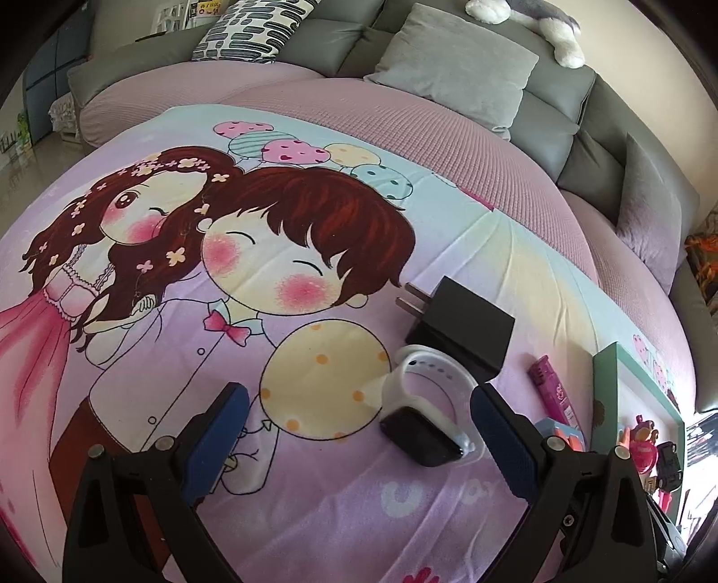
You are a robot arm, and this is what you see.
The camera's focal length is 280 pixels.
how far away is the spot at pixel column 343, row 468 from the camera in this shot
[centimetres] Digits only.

10.8

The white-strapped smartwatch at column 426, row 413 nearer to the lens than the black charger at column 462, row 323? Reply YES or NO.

YES

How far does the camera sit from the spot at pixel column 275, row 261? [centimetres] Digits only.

15.2

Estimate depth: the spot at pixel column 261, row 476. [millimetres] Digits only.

97

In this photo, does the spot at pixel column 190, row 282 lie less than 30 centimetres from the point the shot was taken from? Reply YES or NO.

YES

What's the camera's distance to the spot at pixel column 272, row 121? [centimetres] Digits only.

26.3

